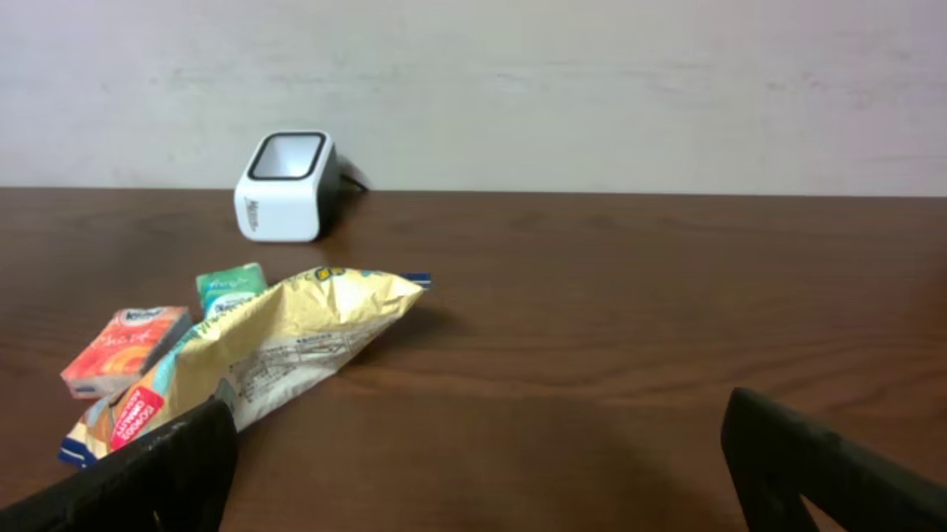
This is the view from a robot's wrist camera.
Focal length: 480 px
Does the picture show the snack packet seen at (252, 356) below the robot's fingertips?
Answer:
no
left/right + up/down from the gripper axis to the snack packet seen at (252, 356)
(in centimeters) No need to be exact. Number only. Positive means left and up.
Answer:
13, -9
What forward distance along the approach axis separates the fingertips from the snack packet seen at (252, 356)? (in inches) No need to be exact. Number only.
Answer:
6
